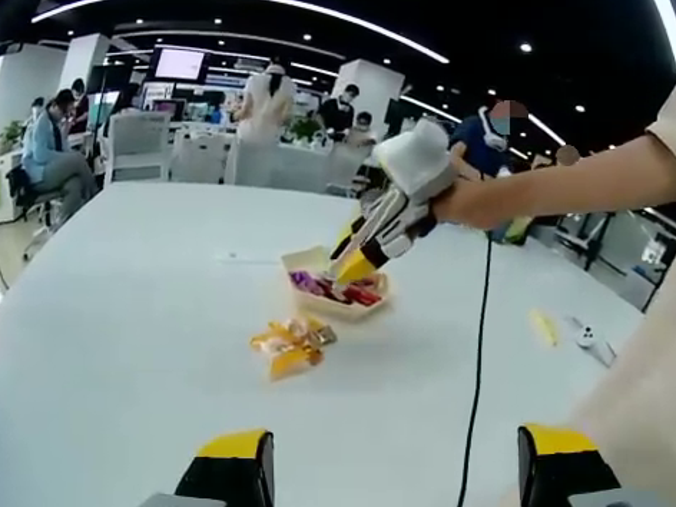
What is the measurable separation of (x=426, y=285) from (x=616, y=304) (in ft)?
3.689

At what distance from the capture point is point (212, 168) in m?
2.399

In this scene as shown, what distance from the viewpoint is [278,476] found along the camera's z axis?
0.217 metres

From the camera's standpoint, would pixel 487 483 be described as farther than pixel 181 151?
No

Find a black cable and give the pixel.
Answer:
(479, 360)

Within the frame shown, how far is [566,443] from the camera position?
0.204 feet

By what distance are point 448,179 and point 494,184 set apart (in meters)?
0.057

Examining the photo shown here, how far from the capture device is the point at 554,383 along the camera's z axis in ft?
1.311

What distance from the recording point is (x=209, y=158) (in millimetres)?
2357

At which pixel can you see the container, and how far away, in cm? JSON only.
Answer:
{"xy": [300, 261], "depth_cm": 58.2}

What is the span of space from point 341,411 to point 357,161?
247.7cm

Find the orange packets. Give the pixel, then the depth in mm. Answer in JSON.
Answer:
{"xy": [292, 345], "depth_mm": 367}

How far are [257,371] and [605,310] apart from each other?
1.228m

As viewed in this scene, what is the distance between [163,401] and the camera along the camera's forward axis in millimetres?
259

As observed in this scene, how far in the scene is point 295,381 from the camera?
332 millimetres

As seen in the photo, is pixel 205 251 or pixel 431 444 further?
pixel 205 251

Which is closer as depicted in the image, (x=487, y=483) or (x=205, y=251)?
(x=487, y=483)

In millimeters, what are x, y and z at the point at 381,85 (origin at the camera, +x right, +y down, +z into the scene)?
(702, -3298, 5233)

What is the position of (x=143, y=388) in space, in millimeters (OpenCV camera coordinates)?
(-225, 137, 264)

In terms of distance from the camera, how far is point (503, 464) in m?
0.249
